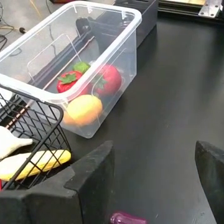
How far ahead of the fingertips, along the gripper's axis, is the orange fruit seen at (83, 110)? Roughly is fine. Don't use digits.
=> Twenty-two centimetres.
How far ahead of the fingertips, along the gripper's axis, is the tomato seen at (108, 77)? Roughly is fine. Don't use digits.
=> Twenty-seven centimetres.
Would lining up on the tomato seen at (108, 77) mean heading right?
=> No.
For the orange fruit seen at (83, 110), what's the left/right correction for the gripper? Roughly is fine. Don't use digits.
=> Ten centimetres to the left.
